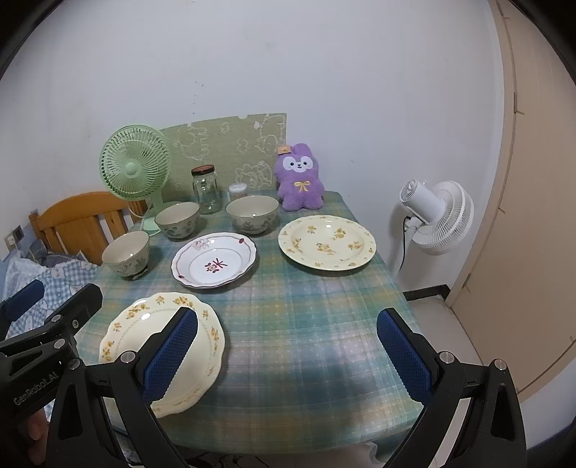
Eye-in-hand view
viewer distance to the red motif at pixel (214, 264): 17.8 in.
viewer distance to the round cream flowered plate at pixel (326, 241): 20.1 in.
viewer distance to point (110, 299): 14.2 in.
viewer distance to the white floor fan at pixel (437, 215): 25.0 in.
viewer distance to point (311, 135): 26.6 in.
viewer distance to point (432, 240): 25.2 in.
